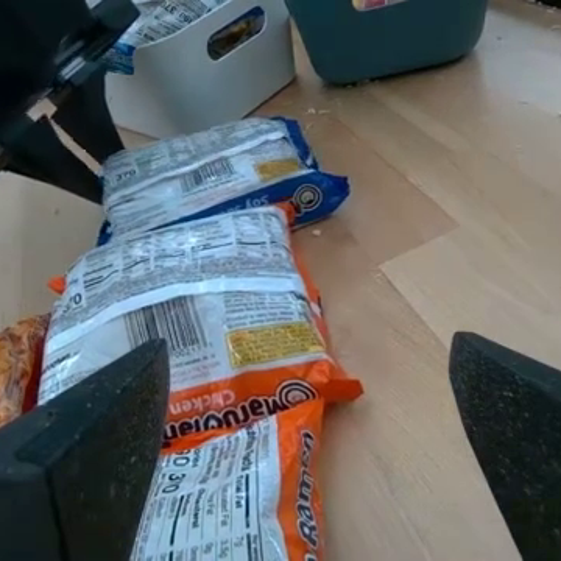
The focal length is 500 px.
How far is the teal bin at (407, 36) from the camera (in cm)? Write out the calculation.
Actual size ≈ 12.6 cm
Edges: (303, 42), (477, 42)
Size in pixels = 477 − 303 = 174 px
Depth = focal length × actual size ÷ size in pixels = 500 × 12.6 ÷ 174 = 36.2 cm
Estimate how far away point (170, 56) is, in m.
0.33
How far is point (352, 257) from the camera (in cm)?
26.4
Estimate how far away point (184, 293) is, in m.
0.21
